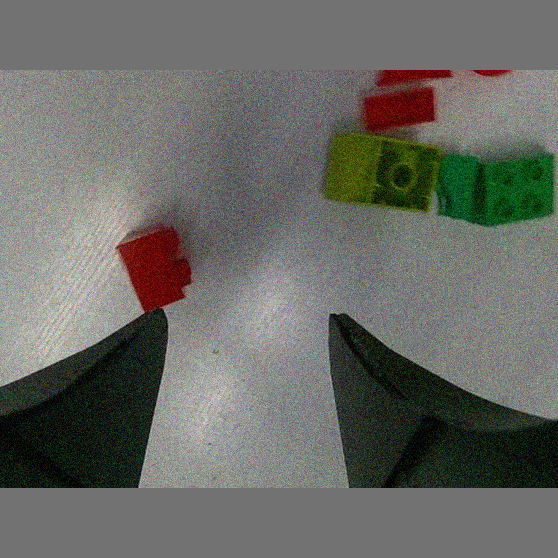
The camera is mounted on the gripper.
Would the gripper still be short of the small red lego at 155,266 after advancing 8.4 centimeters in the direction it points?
No.

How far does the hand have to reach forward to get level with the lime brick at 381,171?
About 8.8 centimeters.

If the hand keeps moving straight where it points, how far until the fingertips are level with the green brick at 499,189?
About 9.0 centimeters.

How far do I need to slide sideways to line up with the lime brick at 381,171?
6.0 centimeters to the right.

